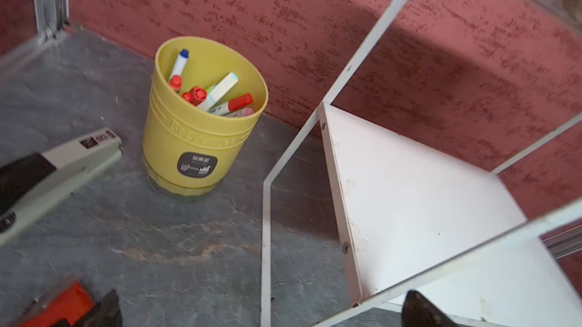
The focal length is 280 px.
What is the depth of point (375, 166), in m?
0.287
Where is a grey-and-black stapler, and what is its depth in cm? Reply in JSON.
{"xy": [36, 184], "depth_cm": 25.4}
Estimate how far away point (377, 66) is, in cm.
47.6
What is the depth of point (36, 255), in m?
0.263
